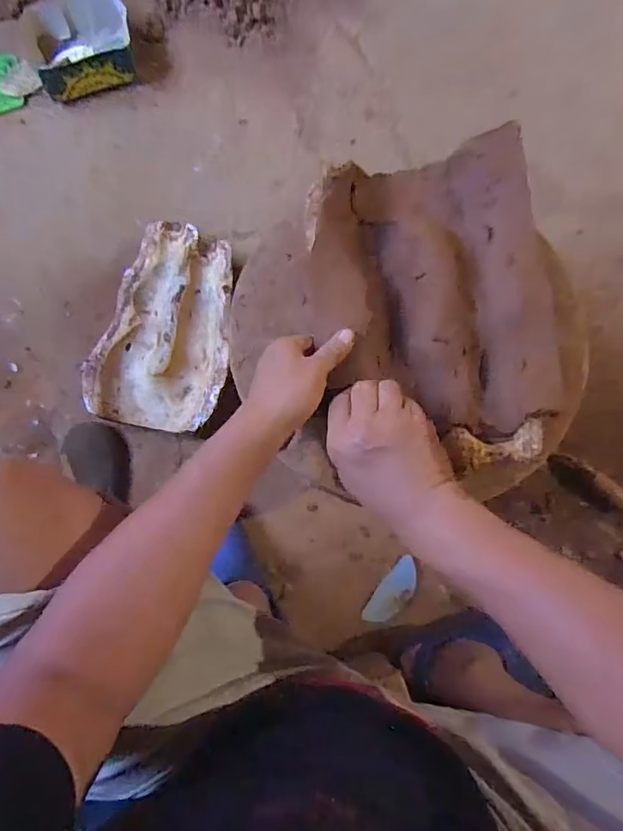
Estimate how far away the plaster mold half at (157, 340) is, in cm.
81.8
